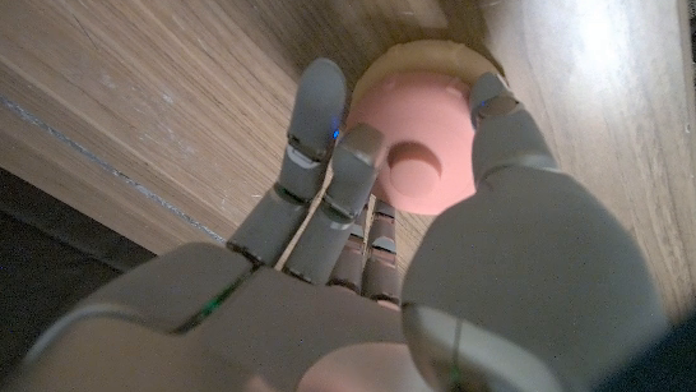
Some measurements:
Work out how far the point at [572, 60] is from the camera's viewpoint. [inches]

4.9

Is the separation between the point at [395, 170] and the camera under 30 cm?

yes

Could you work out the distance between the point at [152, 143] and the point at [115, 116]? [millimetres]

32

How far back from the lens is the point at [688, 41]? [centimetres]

10.7

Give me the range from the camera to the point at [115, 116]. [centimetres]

28.0

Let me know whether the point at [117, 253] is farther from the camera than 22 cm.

yes

